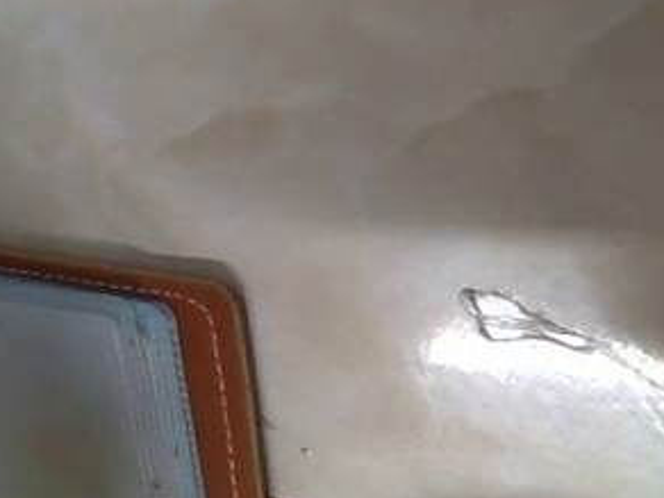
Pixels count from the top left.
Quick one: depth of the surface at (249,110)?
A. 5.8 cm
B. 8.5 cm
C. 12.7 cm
C
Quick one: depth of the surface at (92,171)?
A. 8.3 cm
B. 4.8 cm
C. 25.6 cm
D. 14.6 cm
D
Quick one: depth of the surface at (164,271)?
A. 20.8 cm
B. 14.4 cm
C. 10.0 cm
B
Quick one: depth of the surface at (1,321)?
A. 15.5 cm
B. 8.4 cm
A
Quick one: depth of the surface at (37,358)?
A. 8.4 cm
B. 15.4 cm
B
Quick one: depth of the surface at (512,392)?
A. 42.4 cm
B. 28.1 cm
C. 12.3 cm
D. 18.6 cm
C
